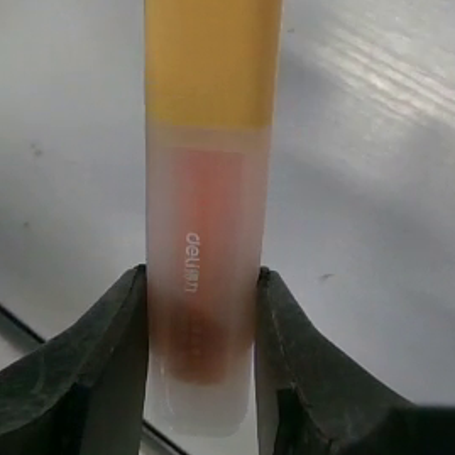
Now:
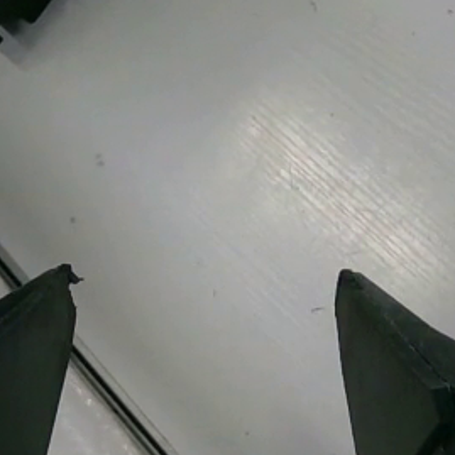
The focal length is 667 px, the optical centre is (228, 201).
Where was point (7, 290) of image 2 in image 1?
out of view
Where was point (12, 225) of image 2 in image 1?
out of view
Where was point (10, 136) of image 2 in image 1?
out of view
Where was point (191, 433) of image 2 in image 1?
[217, 440]
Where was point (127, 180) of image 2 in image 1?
[73, 164]
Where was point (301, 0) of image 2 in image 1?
out of view
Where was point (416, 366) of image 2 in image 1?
on the gripper
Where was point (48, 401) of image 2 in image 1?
on the gripper
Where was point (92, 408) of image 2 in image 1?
hidden
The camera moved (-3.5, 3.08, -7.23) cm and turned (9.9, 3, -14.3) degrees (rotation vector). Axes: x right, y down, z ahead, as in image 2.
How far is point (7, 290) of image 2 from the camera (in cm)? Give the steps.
Match in image 1: out of view, so can't triangulate
Estimated depth ~ 40.7 cm
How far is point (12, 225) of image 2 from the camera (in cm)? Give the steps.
Match in image 1: out of view, so can't triangulate
Estimated depth ~ 42.3 cm
